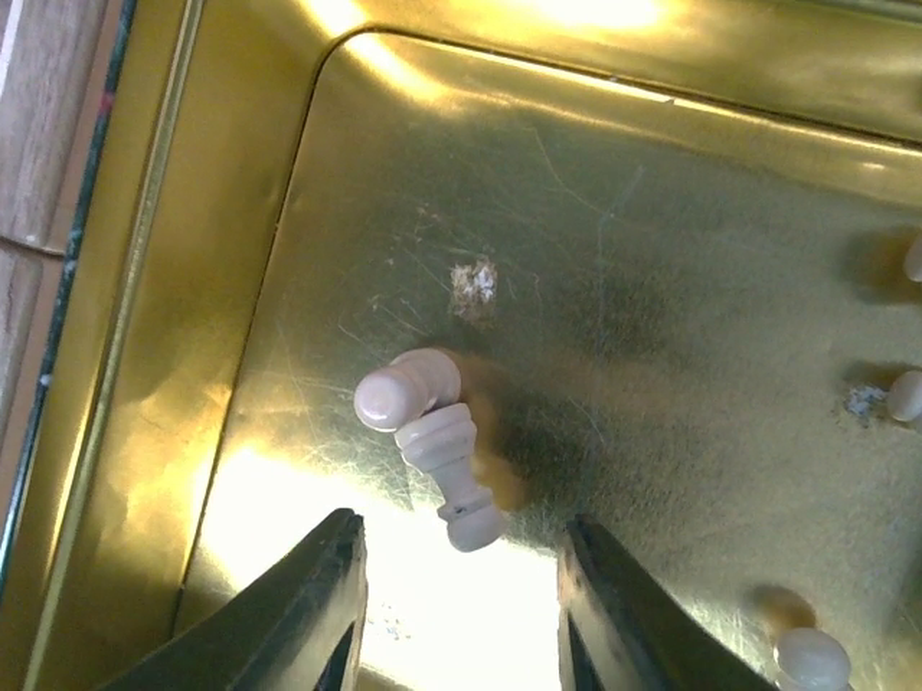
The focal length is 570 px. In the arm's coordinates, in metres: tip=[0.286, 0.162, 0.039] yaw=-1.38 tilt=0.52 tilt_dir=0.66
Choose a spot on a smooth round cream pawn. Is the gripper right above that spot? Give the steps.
Smooth round cream pawn: pixel (437, 442)
Going straight down, the gripper lands at: (490, 505)
Error right in the image ≈ -0.010 m
Error up in the image ≈ 0.013 m
Image right, in the arm's axes = (cos(yaw), sin(yaw)) = (cos(-1.38), sin(-1.38)) = (0.190, -0.982)
Image up, in the arm's axes = (-sin(yaw), cos(yaw)) = (0.982, 0.190)
Move = error right × image right + error up × image up = -0.010 × (0.190, -0.982) + 0.013 × (0.982, 0.190) = (0.011, 0.012) m
Goal = tip + move = (0.286, 0.162) + (0.011, 0.012) = (0.297, 0.174) m
Length of the move = √(0.011² + 0.012²) = 0.016 m
Lined up (within 0.02 m)? 0.016 < 0.02, so yes
